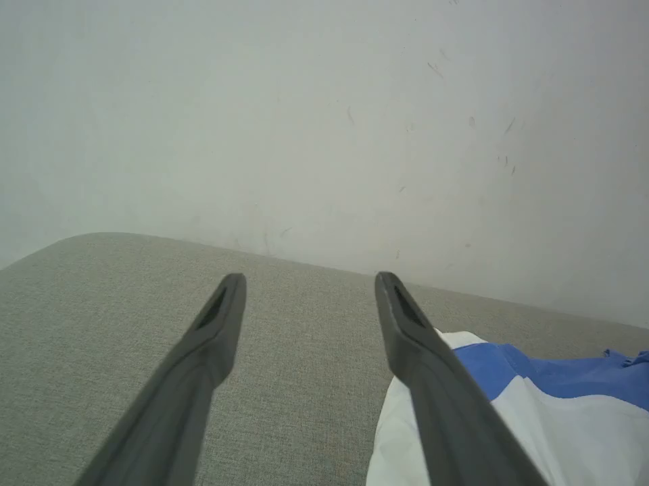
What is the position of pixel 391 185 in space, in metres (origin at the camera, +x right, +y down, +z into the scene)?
(0.120, -0.103, 0.600)

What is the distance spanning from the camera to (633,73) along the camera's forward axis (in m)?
0.499

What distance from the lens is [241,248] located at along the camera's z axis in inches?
26.39

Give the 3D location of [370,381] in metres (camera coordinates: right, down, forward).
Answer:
(0.040, 0.124, 0.299)

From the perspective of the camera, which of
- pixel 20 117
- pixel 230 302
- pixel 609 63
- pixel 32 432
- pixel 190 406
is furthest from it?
pixel 20 117

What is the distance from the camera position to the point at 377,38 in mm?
508

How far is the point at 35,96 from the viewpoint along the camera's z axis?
0.573m

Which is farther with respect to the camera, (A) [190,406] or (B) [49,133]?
(B) [49,133]

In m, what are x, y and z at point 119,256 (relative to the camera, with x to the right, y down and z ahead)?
(-0.276, 0.018, 0.445)

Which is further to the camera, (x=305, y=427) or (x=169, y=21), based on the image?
(x=169, y=21)

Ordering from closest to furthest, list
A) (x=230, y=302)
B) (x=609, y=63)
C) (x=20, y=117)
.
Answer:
(x=230, y=302) → (x=609, y=63) → (x=20, y=117)

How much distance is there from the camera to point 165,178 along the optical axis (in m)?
0.621

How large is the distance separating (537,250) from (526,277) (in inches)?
2.28

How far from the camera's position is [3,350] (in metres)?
0.272

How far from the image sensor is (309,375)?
11.53 inches

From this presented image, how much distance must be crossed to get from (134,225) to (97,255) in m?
0.244

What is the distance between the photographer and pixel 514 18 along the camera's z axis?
483 millimetres

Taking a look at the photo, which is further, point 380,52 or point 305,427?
point 380,52

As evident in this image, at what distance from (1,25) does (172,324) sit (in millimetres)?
645

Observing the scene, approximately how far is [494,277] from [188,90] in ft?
2.176

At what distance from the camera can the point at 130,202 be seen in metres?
0.645

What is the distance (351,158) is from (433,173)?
148 mm

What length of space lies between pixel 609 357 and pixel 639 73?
0.449m
